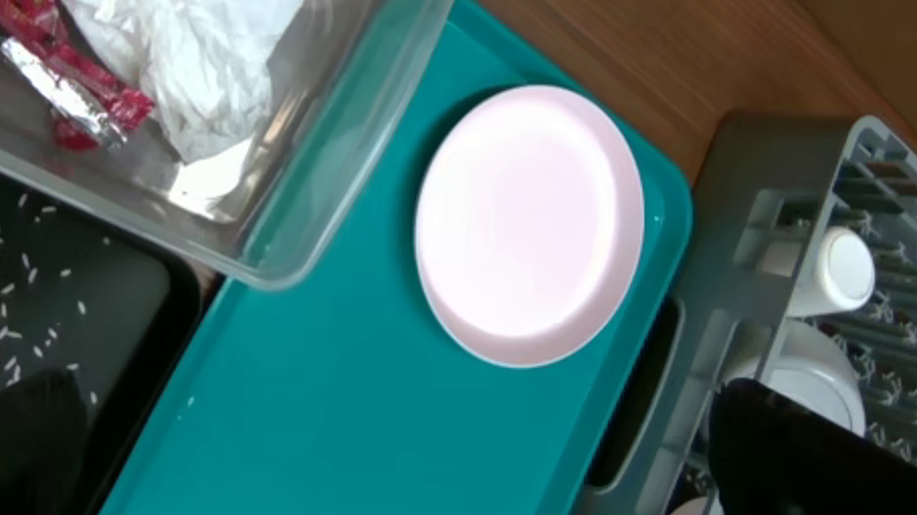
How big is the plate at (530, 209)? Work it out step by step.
Real size ≈ 18.8 cm
Edges: (530, 87), (530, 366)
Apparent size = 366 − 87 = 279 px
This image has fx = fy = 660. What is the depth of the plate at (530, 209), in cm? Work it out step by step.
Depth = focal length × real size ÷ apparent size = 660 × 18.8 ÷ 279 = 44.5 cm
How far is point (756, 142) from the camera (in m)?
0.50
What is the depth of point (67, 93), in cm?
29.4
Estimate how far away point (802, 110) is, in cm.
58.1
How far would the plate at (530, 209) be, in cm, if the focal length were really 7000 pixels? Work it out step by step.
Depth = focal length × real size ÷ apparent size = 7000 × 18.8 ÷ 279 = 471.7 cm
